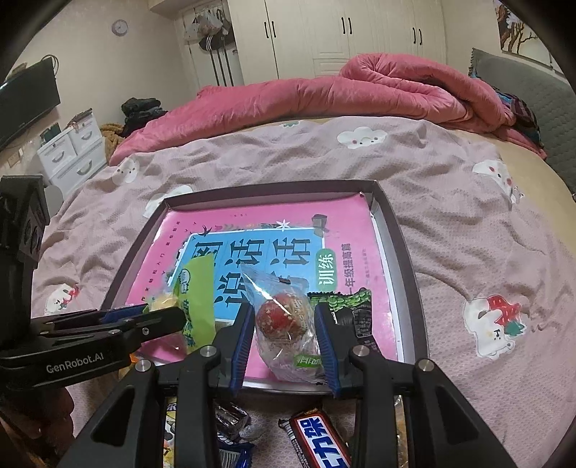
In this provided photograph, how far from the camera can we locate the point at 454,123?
0.514 metres

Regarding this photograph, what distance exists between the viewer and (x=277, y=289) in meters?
0.137

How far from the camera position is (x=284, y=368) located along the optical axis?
0.118 metres

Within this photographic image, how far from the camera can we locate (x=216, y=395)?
0.209 ft

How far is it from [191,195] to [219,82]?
10.634 ft

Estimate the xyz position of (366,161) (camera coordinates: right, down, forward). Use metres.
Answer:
(0.118, -0.133, 0.289)

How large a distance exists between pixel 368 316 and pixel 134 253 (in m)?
0.269

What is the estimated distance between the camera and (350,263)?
20.7 centimetres

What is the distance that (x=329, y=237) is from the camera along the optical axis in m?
0.233

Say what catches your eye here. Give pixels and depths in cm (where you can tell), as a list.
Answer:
- grey headboard (525, 89)
- chocolate bar (320, 442)
- tray (403, 251): 17.7 cm
- clear-wrapped red ball snack (280, 320)
- dark green packet (356, 310): 14.9 cm
- folded pink quilt (324, 93): 51.9 cm

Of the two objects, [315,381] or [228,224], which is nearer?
[315,381]

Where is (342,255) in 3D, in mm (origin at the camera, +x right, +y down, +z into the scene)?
(57, 3, 215)

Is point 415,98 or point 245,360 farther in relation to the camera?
point 415,98

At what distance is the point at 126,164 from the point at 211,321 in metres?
0.543

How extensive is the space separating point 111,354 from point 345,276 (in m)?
0.189

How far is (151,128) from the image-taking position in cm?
60.5

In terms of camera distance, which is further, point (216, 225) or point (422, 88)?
point (422, 88)

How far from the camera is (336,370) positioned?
0.234ft
